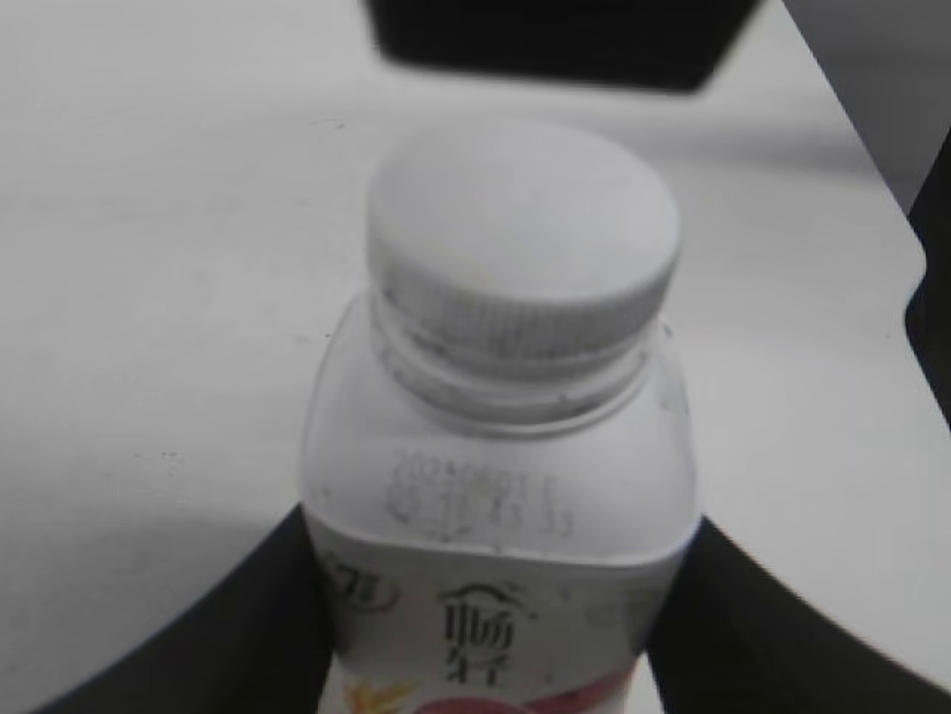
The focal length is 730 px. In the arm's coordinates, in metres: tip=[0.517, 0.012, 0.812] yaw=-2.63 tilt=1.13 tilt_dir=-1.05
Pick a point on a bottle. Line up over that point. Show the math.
Bottle: pixel (500, 491)
Where the gripper would land: (492, 548)
Error right in the image ≈ 0.001 m
Error up in the image ≈ -0.011 m (measured parallel to the ground, though from here the point appears above the landing spot)
Image right, in the arm's axes = (cos(yaw), sin(yaw)) = (cos(-2.63), sin(-2.63)) = (-0.872, -0.490)
Image up, in the arm's axes = (-sin(yaw), cos(yaw)) = (0.490, -0.872)
Move = error right × image right + error up × image up = 0.001 × (-0.872, -0.490) + (-0.011) × (0.490, -0.872) = (-0.006, 0.009) m
New position = tip + move = (0.517, 0.012) + (-0.006, 0.009) = (0.511, 0.021) m
Distance to move = √((-0.006)² + 0.009²) = 0.011 m
Lined up before the move (within 0.02 m)? 0.011 < 0.02, so yes
